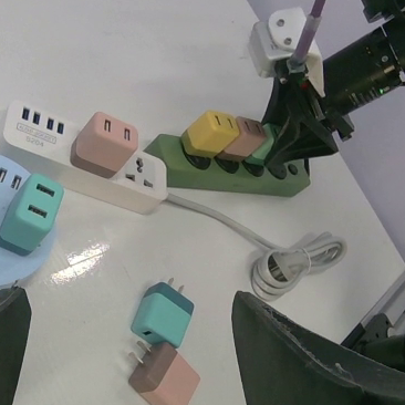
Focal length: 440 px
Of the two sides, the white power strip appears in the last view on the left.
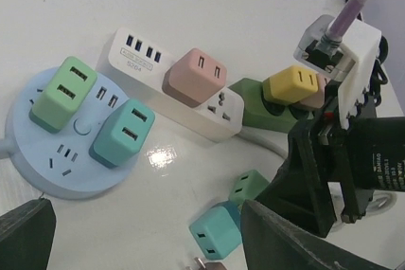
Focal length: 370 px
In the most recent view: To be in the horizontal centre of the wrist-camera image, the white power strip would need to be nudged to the right.
